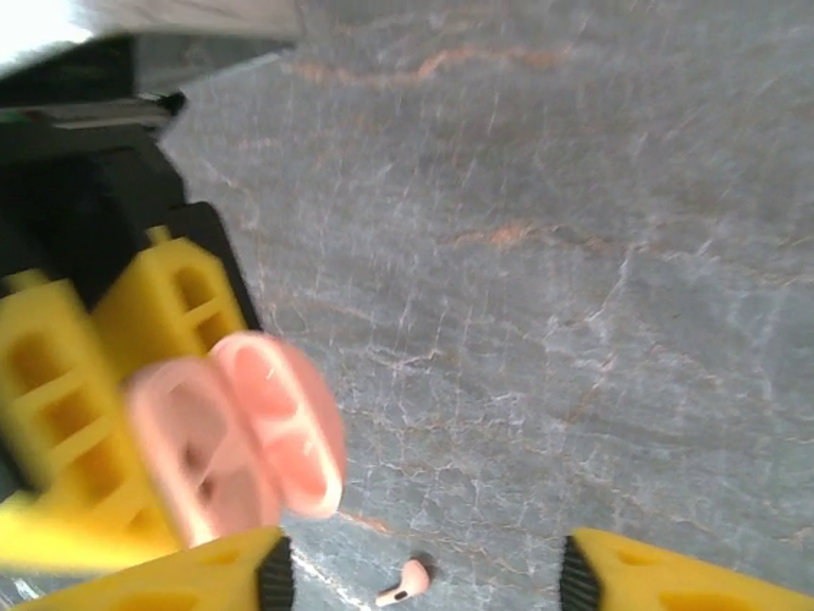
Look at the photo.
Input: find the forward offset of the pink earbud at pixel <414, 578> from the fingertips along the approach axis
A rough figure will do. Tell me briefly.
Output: Approx. 13 cm.
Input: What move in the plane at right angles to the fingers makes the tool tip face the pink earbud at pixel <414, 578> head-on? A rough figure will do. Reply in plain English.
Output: 1 cm left and 16 cm down in the gripper's own frame.
